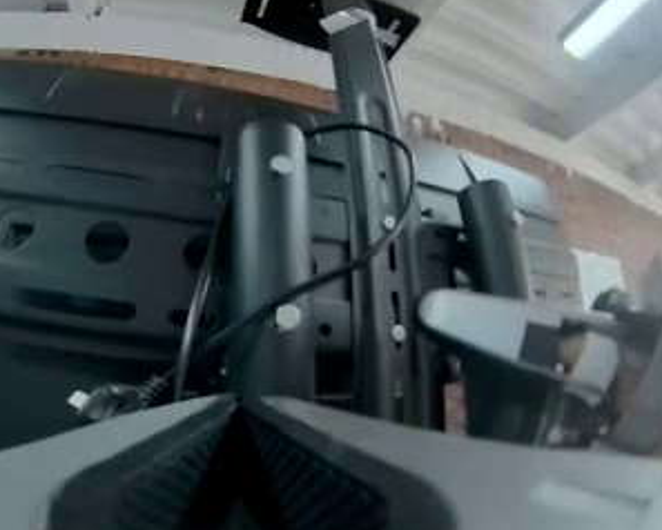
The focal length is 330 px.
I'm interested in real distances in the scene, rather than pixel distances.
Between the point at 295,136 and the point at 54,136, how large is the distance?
25.3cm

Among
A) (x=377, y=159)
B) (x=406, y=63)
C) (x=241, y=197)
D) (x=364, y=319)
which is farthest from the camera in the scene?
(x=406, y=63)

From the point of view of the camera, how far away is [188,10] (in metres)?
1.20

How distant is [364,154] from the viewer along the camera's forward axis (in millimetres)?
292

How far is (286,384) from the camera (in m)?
0.16

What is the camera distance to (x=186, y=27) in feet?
3.71

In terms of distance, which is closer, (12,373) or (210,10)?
(12,373)

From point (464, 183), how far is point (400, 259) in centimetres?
31.8

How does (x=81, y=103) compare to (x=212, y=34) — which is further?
(x=212, y=34)

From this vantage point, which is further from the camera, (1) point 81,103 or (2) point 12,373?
(1) point 81,103

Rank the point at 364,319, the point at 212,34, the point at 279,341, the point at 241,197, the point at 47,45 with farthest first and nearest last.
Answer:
1. the point at 212,34
2. the point at 47,45
3. the point at 364,319
4. the point at 241,197
5. the point at 279,341

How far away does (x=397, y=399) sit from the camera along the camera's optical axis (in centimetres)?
24.3

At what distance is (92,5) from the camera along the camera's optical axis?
3.073 feet

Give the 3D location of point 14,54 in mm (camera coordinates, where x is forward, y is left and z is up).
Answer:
(751, 1132, 814)

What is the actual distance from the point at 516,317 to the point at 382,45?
0.35 m

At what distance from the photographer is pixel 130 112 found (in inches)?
11.76

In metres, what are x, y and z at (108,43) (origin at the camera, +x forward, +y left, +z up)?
(0.950, 0.809, 0.881)

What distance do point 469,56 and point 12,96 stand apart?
2012 millimetres

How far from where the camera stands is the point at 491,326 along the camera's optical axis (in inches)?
6.48

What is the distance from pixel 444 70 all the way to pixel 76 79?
191.3 centimetres

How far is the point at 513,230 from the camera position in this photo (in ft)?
0.94

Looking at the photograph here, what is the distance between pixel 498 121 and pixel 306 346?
216.7 centimetres

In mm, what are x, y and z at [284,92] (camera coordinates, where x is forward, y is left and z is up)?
(1247, 156, 686)
